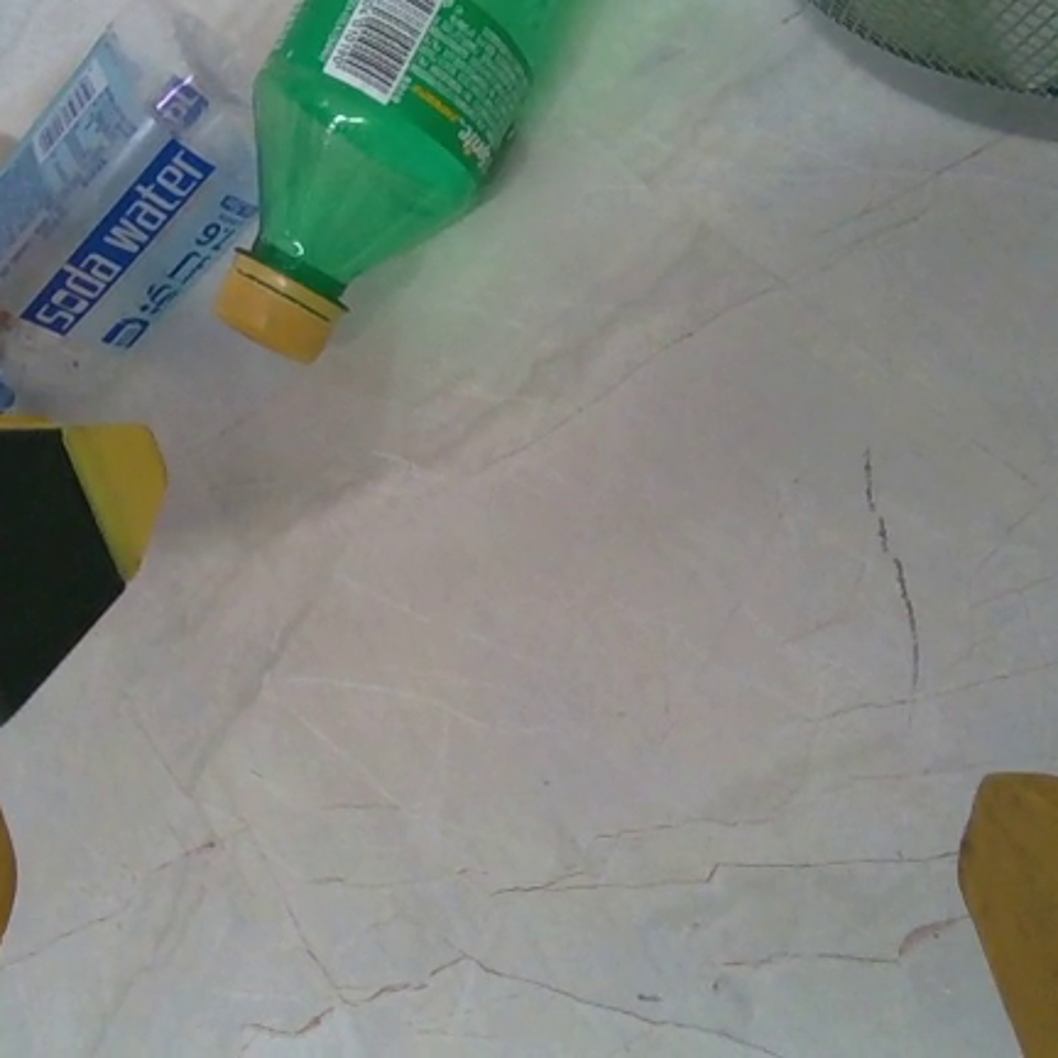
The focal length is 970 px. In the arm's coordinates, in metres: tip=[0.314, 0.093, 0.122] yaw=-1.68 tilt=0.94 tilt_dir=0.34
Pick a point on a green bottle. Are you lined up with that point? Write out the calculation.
Green bottle: pixel (417, 42)
Where the gripper would land if lowered straight down: (787, 829)
Error right in the image ≈ -0.047 m
Error up in the image ≈ 0.169 m
Image right, in the arm's axes = (cos(yaw), sin(yaw)) = (cos(-1.68), sin(-1.68)) = (-0.109, -0.994)
Image up, in the arm's axes = (-sin(yaw), cos(yaw)) = (0.994, -0.109)
Move = error right * image right + error up * image up = -0.047 * (-0.109, -0.994) + 0.169 * (0.994, -0.109) = (0.173, 0.028) m
Target = tip + move = (0.314, 0.093) + (0.173, 0.028) = (0.487, 0.121) m
Length of the move = sqrt(0.173^2 + 0.028^2) = 0.175 m
Lined up (within 0.02 m)? 0.175 >= 0.02, so no
